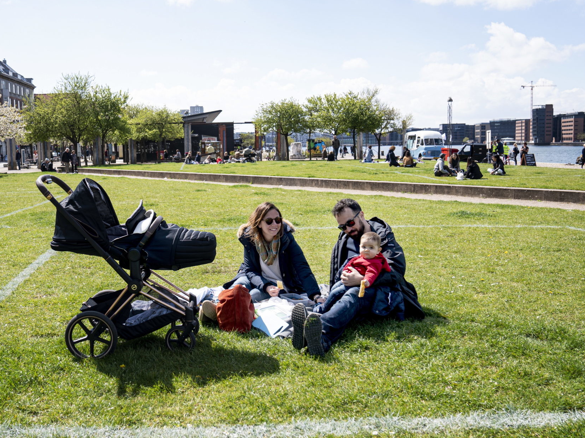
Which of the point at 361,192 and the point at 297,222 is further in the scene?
the point at 361,192

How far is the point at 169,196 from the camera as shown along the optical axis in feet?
59.6

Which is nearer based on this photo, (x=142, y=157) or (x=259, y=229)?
(x=259, y=229)

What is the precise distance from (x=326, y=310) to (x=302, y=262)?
0.82 meters

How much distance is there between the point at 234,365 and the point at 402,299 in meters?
1.85

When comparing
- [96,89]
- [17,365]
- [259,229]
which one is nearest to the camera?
[17,365]

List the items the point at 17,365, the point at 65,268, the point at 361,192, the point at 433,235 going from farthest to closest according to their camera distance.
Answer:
1. the point at 361,192
2. the point at 433,235
3. the point at 65,268
4. the point at 17,365

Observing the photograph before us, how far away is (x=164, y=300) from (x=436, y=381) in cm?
226

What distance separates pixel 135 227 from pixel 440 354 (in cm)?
277

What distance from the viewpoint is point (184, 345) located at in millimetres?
4385

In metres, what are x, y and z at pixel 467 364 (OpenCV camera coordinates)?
(1.38, 1.17, 4.22)

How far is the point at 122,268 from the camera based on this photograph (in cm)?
414

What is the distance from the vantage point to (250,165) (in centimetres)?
4046

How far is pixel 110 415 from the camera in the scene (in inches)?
129

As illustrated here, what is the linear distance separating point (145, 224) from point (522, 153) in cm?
4086

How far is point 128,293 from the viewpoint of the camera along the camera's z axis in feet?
13.5

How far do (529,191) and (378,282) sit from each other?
557 inches

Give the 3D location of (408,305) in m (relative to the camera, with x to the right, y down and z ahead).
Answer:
(1.13, 0.86, 5.15)

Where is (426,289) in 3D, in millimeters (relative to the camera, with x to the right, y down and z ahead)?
(1612, 858, 6354)

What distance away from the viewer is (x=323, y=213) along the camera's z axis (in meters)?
13.6

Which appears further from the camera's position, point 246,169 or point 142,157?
point 142,157

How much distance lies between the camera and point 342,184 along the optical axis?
2189 cm

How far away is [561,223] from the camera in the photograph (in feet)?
39.8
